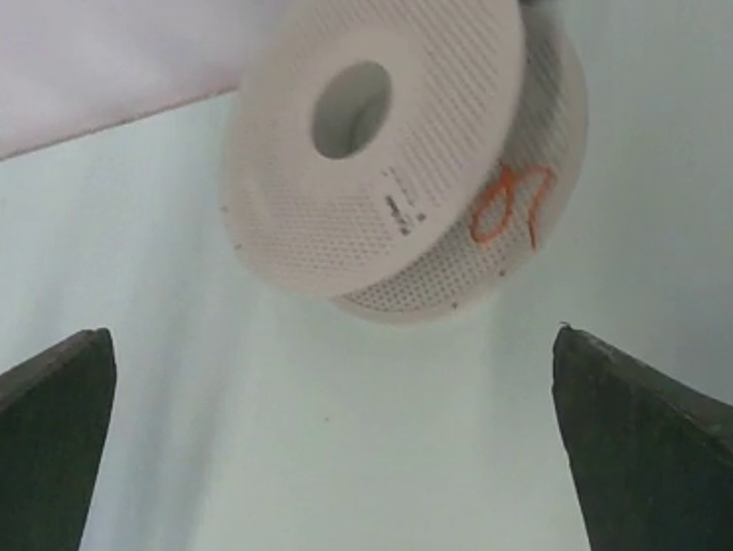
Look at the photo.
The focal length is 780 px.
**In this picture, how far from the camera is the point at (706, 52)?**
~35.2cm

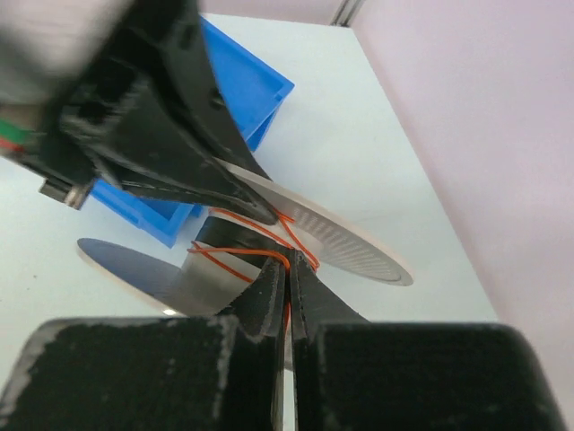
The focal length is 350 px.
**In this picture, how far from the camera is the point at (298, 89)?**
~60.6cm

